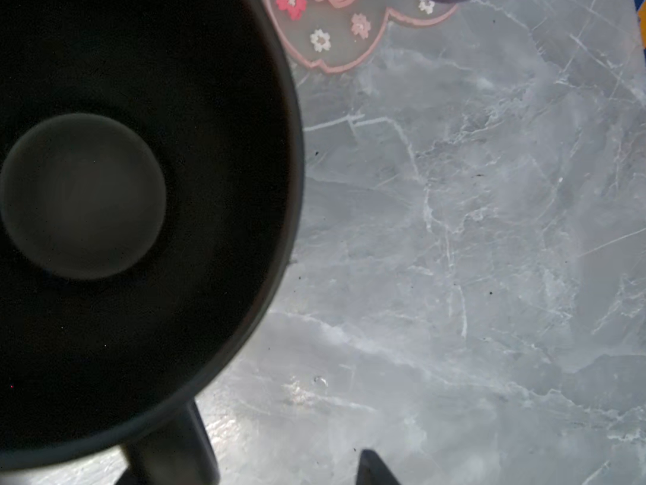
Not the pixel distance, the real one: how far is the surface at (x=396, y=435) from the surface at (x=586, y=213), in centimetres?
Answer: 17.7
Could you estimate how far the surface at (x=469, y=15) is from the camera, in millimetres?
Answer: 234
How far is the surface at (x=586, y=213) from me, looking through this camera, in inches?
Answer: 11.0
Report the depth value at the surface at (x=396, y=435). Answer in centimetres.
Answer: 21.8
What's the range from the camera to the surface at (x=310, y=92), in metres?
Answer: 0.191
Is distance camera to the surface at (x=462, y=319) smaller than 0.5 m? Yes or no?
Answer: yes
